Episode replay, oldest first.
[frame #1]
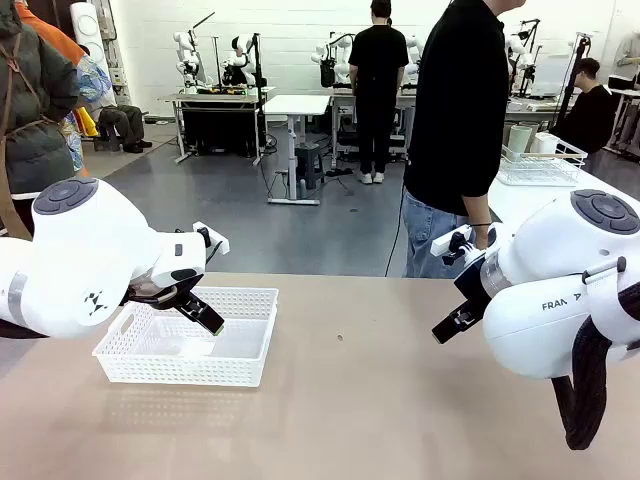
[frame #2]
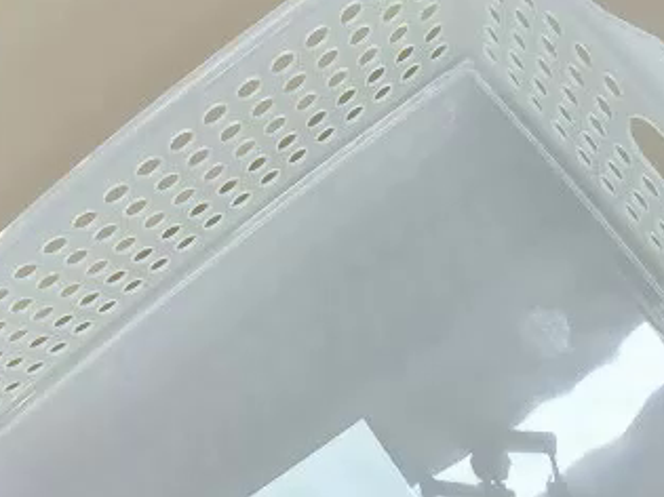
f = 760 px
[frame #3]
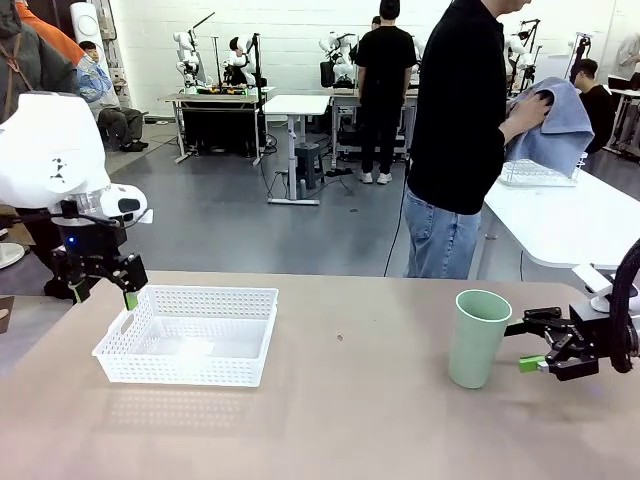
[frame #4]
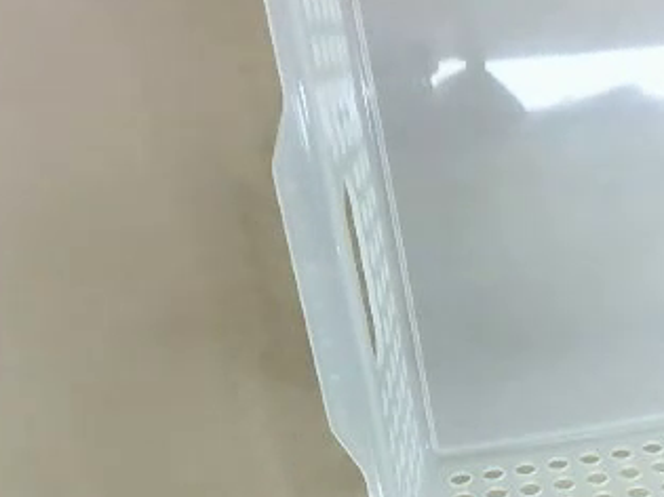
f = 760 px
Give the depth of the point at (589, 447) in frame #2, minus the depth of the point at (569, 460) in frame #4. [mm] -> -34 millimeters.
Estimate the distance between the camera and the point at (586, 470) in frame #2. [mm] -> 224 millimeters.
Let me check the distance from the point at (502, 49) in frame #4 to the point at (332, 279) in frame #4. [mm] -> 103 millimeters.
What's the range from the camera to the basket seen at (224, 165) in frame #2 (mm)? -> 237 millimeters.
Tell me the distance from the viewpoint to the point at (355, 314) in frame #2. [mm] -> 251 millimeters.
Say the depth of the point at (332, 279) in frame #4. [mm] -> 187 millimeters.
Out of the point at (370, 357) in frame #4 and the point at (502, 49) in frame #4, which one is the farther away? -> The point at (502, 49) in frame #4.
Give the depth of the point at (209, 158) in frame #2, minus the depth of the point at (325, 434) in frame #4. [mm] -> -50 millimeters.
